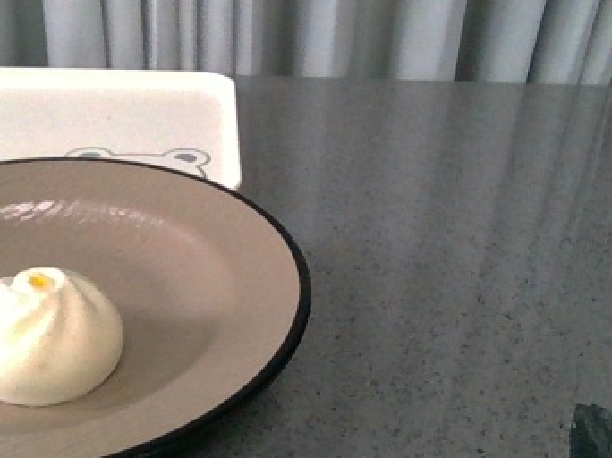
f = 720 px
How far back from the lens is the surface at (598,313) in centimetres? Answer: 37.2
How far back from the lens is the surface at (437,328) in centimetres? Answer: 34.9
How far back from the lens is the surface at (201,267) in centimetres? Answer: 31.6
How far back from the lens is the surface at (523,349) in centimetres? Answer: 33.9
How far back from the lens is the surface at (462,306) in centimetres? Answer: 36.7
